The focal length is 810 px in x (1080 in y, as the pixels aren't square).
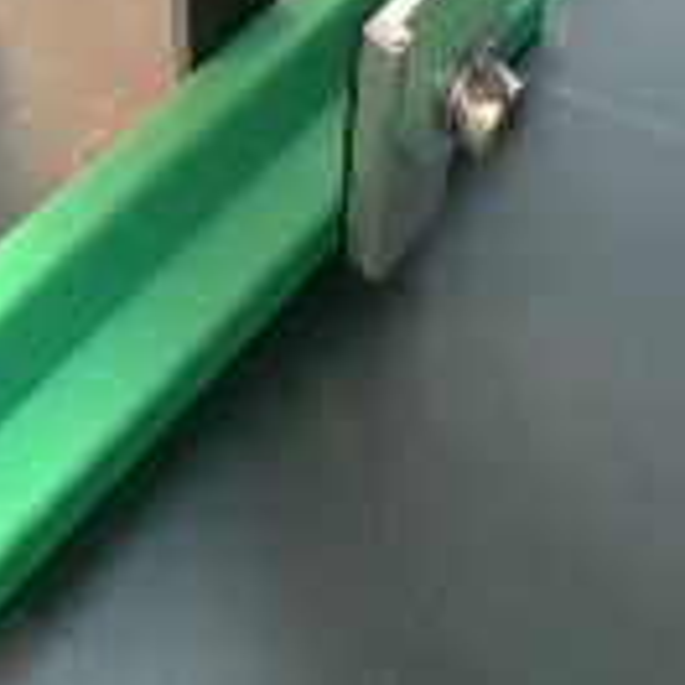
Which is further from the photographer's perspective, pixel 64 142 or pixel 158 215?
pixel 64 142

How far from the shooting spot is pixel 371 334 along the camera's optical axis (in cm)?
14.7

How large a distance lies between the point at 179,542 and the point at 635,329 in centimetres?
8.5

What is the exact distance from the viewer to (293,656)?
0.122 metres

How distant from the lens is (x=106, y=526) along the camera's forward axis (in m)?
0.129

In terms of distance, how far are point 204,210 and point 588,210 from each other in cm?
7.5

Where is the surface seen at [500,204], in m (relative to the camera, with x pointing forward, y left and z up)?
(0.161, -0.031, 0.020)

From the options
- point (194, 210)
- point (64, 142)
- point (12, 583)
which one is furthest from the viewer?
point (64, 142)

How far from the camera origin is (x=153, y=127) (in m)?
0.135

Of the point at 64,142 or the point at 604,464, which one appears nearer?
the point at 604,464

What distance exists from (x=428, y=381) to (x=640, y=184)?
0.057m

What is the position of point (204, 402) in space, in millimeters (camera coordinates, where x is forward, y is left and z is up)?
(139, 24, -8)

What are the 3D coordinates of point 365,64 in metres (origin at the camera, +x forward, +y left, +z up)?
(0.119, -0.003, 0.031)

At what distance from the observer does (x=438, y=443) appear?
0.455ft

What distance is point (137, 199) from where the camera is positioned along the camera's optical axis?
130 millimetres

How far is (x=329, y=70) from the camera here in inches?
6.13

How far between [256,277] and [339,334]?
0.057 ft

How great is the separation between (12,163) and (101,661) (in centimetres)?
8.0

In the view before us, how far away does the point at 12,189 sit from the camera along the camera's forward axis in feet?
0.512

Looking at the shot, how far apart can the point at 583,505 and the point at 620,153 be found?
61mm

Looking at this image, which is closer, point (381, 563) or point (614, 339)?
point (381, 563)

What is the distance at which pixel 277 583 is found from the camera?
0.416ft

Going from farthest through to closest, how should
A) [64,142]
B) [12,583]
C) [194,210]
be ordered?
[64,142], [194,210], [12,583]
